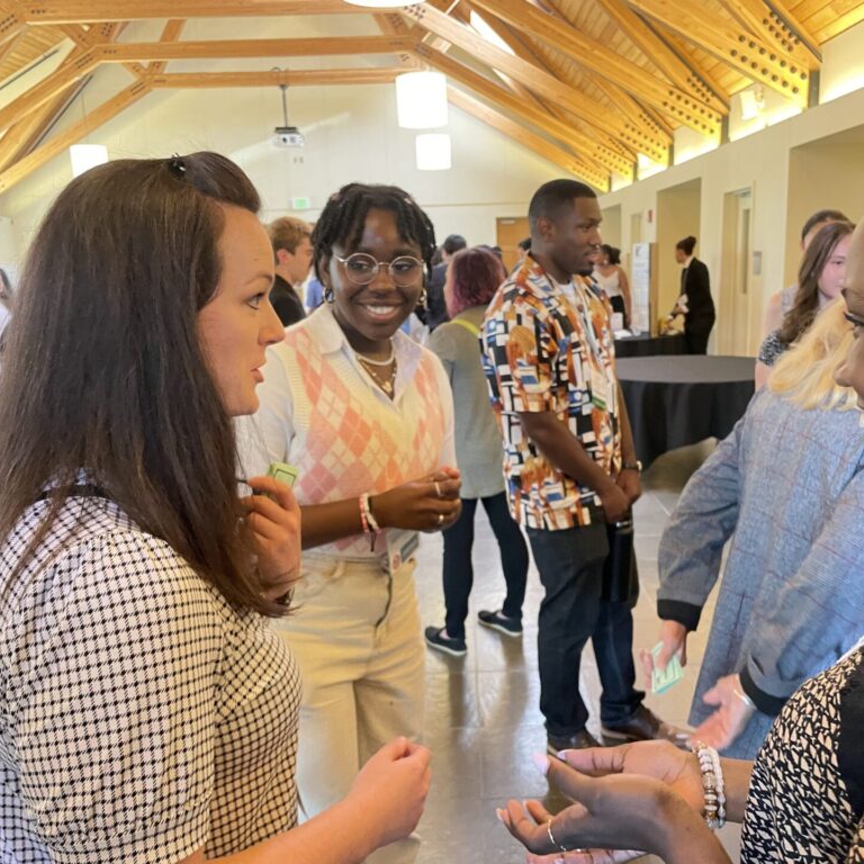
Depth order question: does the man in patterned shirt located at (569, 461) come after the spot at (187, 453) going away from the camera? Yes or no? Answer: yes
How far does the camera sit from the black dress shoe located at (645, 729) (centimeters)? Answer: That's 321 cm.
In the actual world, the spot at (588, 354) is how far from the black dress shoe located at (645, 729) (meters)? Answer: It's about 1.21 m.
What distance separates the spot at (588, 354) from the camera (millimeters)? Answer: Roughly 2826 mm.
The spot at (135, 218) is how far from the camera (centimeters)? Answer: Roughly 142 cm.
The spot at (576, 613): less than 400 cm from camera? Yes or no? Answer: yes
